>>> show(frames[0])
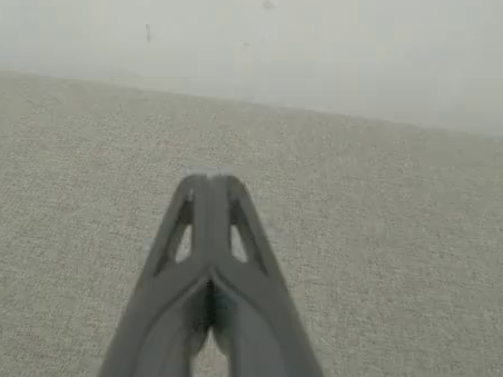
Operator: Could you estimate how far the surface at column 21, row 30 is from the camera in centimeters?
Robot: 59.5
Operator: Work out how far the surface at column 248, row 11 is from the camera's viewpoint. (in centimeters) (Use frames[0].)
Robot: 56.3
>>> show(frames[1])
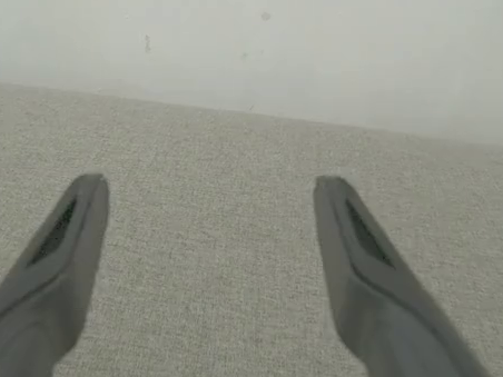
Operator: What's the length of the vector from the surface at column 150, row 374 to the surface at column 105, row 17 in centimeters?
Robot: 43.0
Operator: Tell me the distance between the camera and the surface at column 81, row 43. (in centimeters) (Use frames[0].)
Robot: 60.2
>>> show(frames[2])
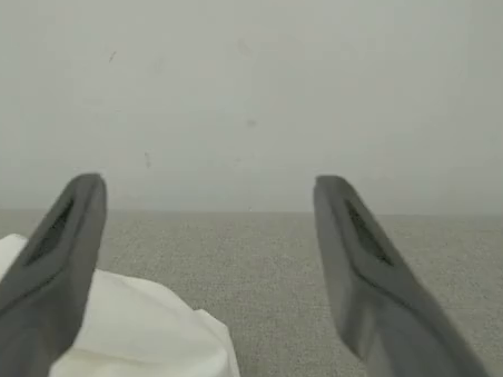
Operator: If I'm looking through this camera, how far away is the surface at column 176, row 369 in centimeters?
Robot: 26.2
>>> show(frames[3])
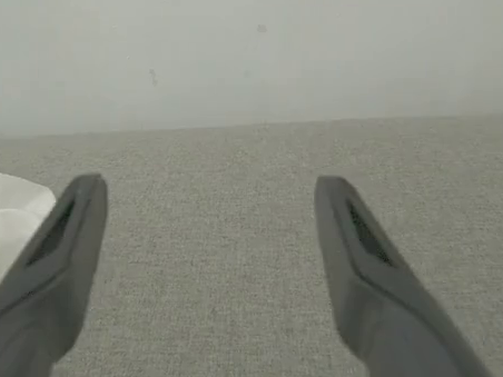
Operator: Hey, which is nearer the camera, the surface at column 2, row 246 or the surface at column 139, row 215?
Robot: surface at column 2, row 246
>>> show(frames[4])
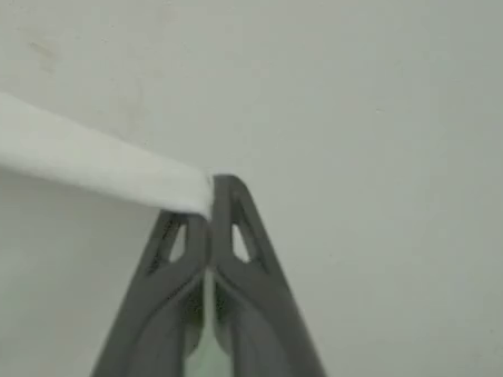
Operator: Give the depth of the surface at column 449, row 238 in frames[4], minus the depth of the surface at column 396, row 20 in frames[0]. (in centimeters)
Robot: -33.1
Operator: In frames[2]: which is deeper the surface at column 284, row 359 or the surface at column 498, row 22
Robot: surface at column 498, row 22
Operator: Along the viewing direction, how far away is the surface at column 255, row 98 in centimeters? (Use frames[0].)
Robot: 63.1
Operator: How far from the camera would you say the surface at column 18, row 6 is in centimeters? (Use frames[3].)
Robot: 55.7
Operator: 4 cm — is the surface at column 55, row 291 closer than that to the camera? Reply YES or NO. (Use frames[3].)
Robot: NO
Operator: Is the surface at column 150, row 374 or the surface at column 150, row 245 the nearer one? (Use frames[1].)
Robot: surface at column 150, row 374
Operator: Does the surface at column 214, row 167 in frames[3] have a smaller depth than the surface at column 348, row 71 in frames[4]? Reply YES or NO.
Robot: NO
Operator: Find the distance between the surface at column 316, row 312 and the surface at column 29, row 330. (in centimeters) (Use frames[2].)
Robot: 31.9
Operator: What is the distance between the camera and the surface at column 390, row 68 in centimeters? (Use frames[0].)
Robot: 59.7
